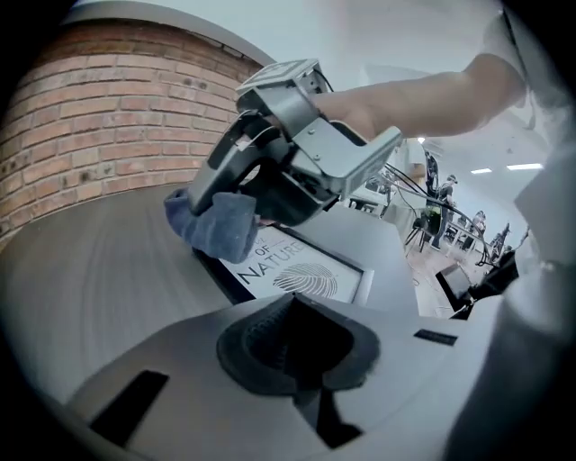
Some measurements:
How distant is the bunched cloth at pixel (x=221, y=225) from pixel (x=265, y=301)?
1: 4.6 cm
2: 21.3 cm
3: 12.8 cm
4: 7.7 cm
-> 4
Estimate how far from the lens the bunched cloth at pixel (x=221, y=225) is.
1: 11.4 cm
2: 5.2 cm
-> 1
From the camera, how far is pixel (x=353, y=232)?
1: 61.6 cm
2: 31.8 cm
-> 2
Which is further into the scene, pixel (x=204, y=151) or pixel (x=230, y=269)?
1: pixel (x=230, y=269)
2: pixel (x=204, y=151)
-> 2
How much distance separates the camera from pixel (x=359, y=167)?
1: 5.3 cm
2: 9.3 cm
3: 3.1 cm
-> 2
